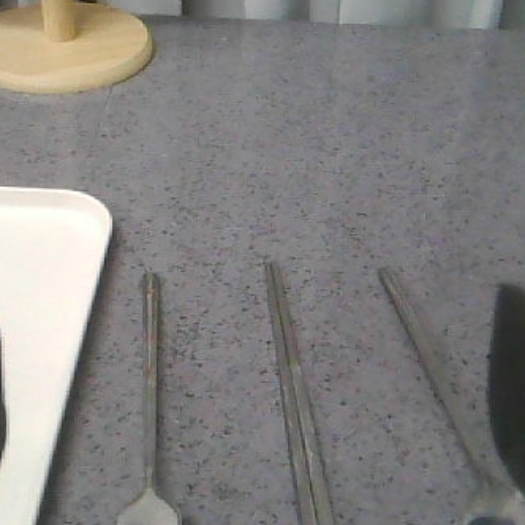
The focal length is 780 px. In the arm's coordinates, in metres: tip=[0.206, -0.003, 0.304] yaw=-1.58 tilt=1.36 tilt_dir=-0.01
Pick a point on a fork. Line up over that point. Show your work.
Fork: at (149, 524)
Where the gripper would land: below the image
Error right in the image: about -0.040 m
Error up in the image: about 0.097 m
Image right, in the arm's axes = (cos(yaw), sin(yaw)) = (cos(-1.58), sin(-1.58)) = (-0.009, -1.000)
Image up, in the arm's axes = (-sin(yaw), cos(yaw)) = (1.000, -0.009)
Move = error right * image right + error up * image up = -0.040 * (-0.009, -1.000) + 0.097 * (1.000, -0.009) = (0.097, 0.039) m
Target = tip + move = (0.206, -0.003) + (0.097, 0.039) = (0.303, 0.036) m
Distance to move = sqrt(0.097^2 + 0.039^2) = 0.105 m
Lined up to begin with (within 0.02 m)? 0.105 >= 0.02, so no
